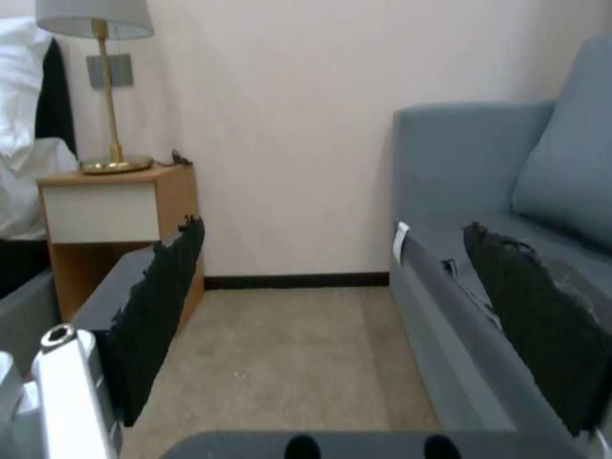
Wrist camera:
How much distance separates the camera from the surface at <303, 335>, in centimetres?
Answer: Roughly 110.4 cm.
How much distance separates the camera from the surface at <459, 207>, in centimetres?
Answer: Roughly 112.0 cm.
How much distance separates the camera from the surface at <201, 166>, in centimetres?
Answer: Roughly 132.1 cm.
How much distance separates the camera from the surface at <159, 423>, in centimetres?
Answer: Roughly 79.4 cm.
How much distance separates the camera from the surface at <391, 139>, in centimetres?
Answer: Roughly 127.2 cm.
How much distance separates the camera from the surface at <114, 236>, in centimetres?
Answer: Roughly 102.4 cm.
